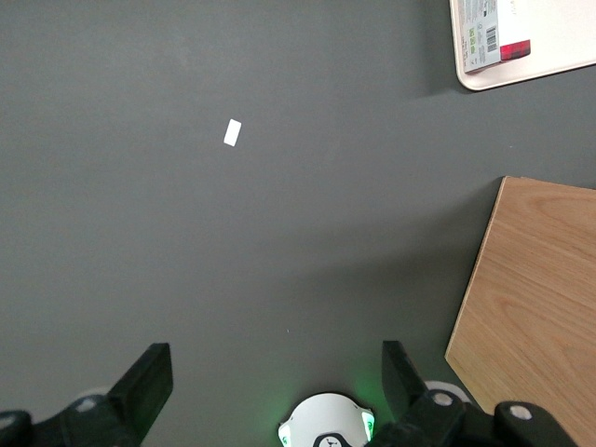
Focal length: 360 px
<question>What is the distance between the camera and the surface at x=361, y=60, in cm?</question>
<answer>54</answer>
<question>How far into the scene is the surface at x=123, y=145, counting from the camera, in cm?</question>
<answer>55</answer>
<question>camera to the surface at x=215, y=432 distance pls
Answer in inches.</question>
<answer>27</answer>
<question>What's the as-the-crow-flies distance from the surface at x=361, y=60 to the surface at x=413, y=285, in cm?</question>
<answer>38</answer>
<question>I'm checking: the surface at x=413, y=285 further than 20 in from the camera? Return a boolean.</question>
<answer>true</answer>
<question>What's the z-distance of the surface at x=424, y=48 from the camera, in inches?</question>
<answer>21</answer>
